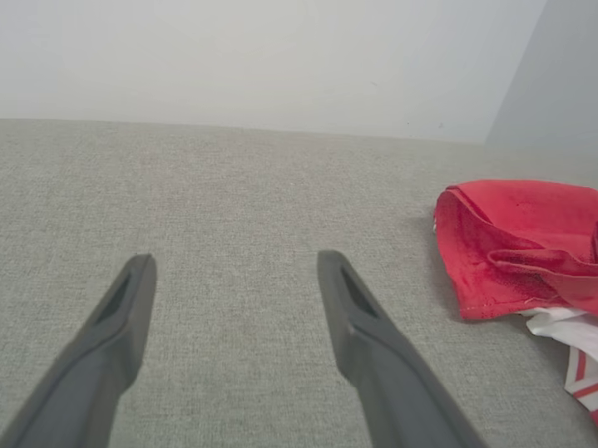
The camera sees the spot at (180, 2) at a depth of 570 mm.
The camera sees the spot at (6, 114) at a depth of 607 mm.
The camera sees the spot at (225, 178) at a depth of 358 mm.
The camera sees the spot at (337, 12) at a depth of 626 mm.
The camera sees the spot at (594, 23) at a depth of 704 mm.
